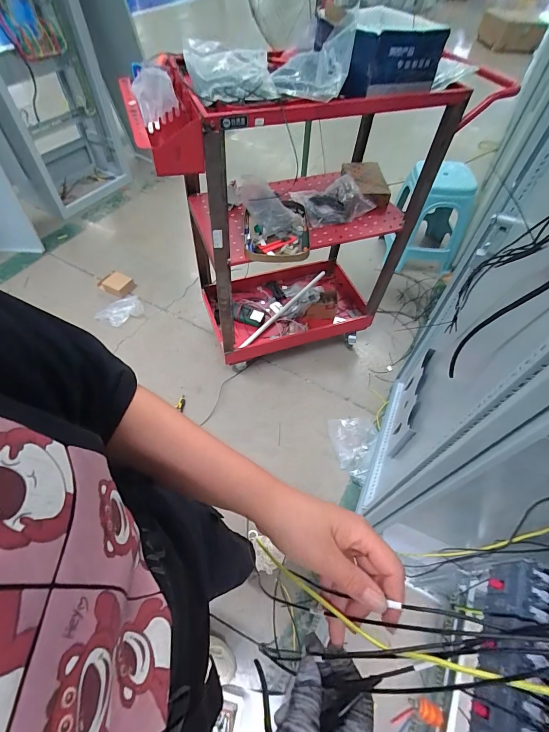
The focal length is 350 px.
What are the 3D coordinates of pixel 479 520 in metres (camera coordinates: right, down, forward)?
(0.407, 0.307, 0.689)

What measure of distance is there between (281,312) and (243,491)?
1278 millimetres

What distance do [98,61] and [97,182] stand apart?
2.128 ft

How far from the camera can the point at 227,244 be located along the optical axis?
0.959 metres

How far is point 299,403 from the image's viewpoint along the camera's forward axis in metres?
1.458

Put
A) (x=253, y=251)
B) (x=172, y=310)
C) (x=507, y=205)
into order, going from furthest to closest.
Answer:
(x=172, y=310) > (x=253, y=251) > (x=507, y=205)

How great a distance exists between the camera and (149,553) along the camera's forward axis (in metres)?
0.264

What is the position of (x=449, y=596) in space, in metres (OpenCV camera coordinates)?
(0.286, 0.375, 0.564)

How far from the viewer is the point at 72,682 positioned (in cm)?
13.9

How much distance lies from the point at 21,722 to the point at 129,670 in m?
0.077

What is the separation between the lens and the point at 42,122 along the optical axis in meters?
1.756

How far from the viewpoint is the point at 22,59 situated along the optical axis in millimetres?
1522

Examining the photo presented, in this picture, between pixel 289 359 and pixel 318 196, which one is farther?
pixel 289 359

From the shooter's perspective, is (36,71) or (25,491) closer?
(25,491)

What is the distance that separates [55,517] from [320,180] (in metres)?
1.428

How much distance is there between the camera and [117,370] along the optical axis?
327 mm

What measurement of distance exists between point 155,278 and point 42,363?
64.80 inches

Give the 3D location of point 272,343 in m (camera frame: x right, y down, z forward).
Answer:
(-0.007, -0.090, 1.382)

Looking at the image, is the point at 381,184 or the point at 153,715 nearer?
the point at 153,715

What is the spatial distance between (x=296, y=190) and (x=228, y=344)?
60.7cm

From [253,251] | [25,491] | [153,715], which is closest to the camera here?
[25,491]

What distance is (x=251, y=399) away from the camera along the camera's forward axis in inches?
57.27

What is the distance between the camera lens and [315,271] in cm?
164.2
